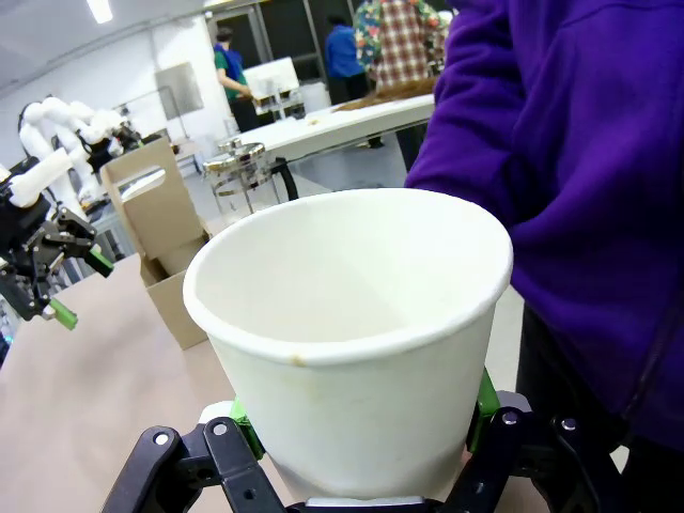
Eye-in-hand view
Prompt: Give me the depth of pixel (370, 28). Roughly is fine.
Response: 2.1 metres

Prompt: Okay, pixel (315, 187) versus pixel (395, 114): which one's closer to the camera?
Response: pixel (395, 114)

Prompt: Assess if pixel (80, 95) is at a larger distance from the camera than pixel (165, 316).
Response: yes

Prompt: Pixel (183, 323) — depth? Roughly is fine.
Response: 0.4 metres

